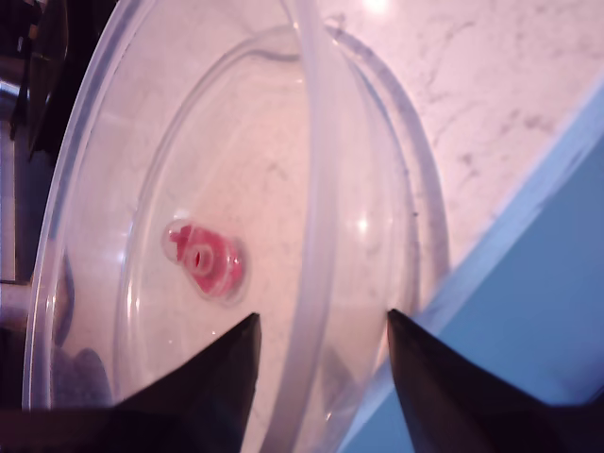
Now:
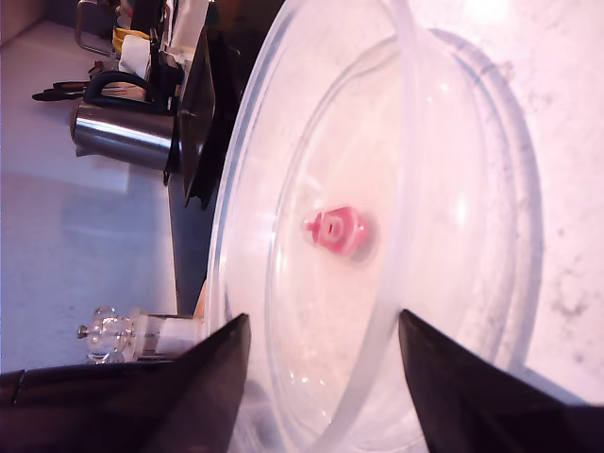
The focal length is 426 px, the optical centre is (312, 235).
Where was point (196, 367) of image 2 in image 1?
on the gripper
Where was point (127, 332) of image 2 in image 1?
out of view
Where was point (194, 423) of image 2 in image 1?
on the gripper
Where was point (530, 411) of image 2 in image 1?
on the gripper
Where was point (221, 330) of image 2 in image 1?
on the gripper
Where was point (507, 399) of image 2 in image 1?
on the gripper
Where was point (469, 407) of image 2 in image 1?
on the gripper
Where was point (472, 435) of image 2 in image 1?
on the gripper
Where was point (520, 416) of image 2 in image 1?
on the gripper
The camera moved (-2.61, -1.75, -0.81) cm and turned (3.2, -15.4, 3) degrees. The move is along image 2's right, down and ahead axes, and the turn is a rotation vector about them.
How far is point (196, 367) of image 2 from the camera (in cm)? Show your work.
Match in image 1: it moves with the camera, so can't triangulate
Estimated depth: about 9.6 cm
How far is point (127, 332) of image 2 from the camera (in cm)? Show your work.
Match in image 1: out of view, so can't triangulate
Estimated depth: about 50.0 cm
